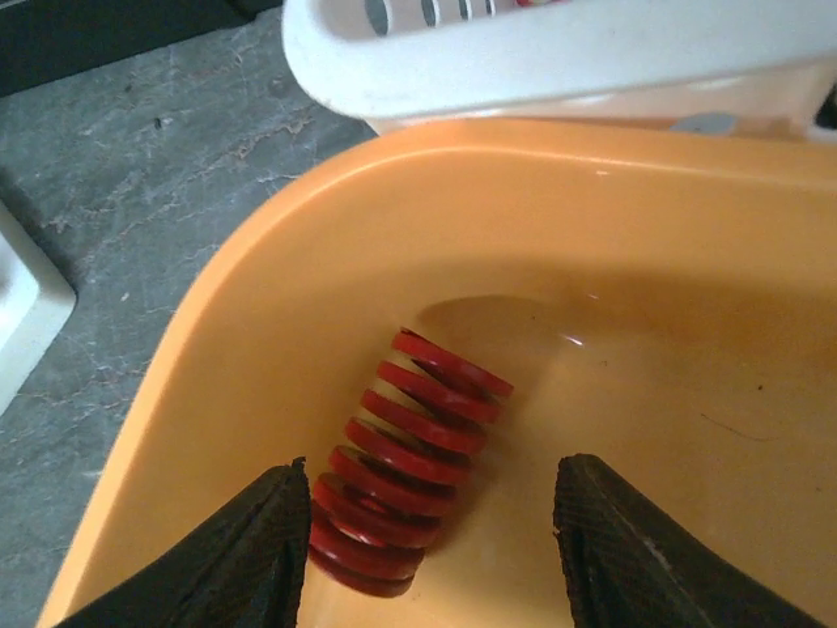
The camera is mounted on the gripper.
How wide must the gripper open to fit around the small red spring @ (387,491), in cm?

Approximately 2.5cm.

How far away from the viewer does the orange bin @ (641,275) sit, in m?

Approximately 0.084m.

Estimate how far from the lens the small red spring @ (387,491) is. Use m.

Approximately 0.099m.

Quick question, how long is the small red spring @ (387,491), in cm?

Approximately 5.0cm.

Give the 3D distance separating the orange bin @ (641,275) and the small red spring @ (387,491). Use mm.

Approximately 61mm.

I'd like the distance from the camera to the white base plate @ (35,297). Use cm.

Approximately 19.1cm.

